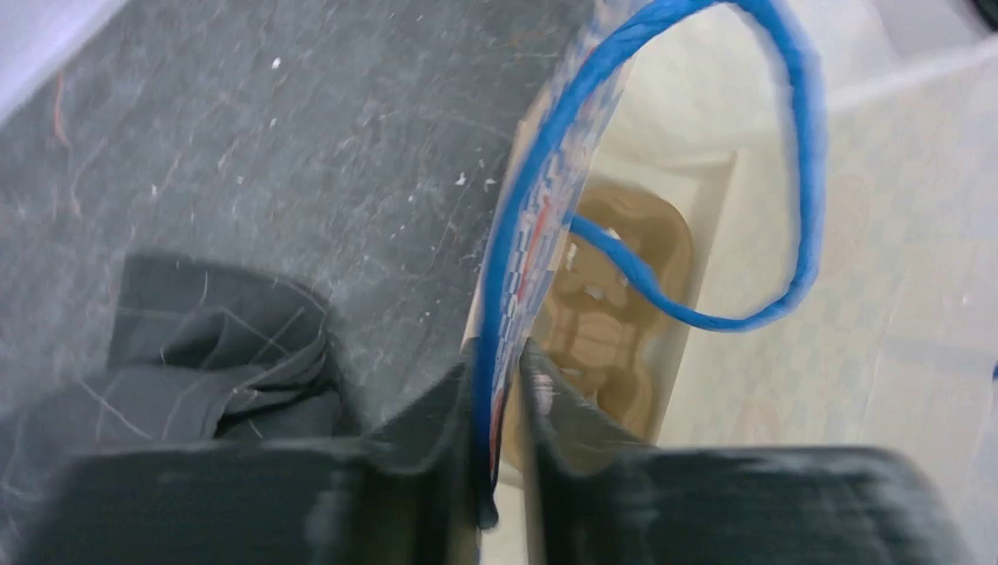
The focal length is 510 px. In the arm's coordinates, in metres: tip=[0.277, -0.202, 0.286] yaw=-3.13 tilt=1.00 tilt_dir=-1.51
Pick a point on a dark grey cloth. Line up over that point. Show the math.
Dark grey cloth: at (223, 312)
Going straight down, the gripper lands at: (529, 344)
Error right in the picture: about -0.239 m
Error up in the picture: about 0.027 m
Picture right, in the arm's axes = (cos(yaw), sin(yaw)) = (cos(-3.13), sin(-3.13)) = (-1.000, -0.012)
Picture up, in the arm's axes = (-sin(yaw), cos(yaw)) = (0.012, -1.000)
Move = error right * picture right + error up * picture up = -0.239 * (-1.000, -0.012) + 0.027 * (0.012, -1.000) = (0.239, -0.024) m
Goal = tip + move = (0.277, -0.202) + (0.239, -0.024) = (0.516, -0.226) m
Distance to move = sqrt(0.239^2 + (-0.024)^2) = 0.240 m
Lined up before moving (within 0.02 m)? 0.240 >= 0.02, so no
